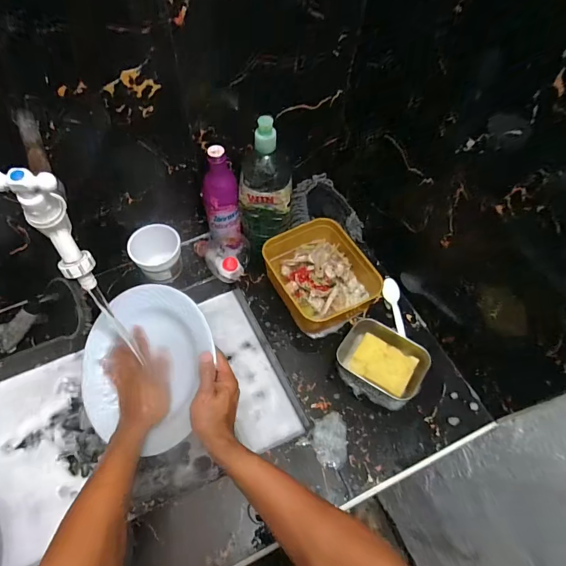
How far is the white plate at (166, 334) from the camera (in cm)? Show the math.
Edges: (147, 284), (147, 456)
True size ≈ 26.5 cm
Apparent size = 456 − 284 = 172 px
Focal length ≈ 360 px
Distance = focal length × true size ÷ apparent size = 360 × 26.5 ÷ 172 = 55.5 cm
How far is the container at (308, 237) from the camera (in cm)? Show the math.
Edges: (294, 227), (351, 320)
True size ≈ 20.3 cm
Apparent size = √((351 − 294)² + (320 − 227)²) = 109 px
Distance = focal length × true size ÷ apparent size = 360 × 20.3 ÷ 109 = 67.0 cm
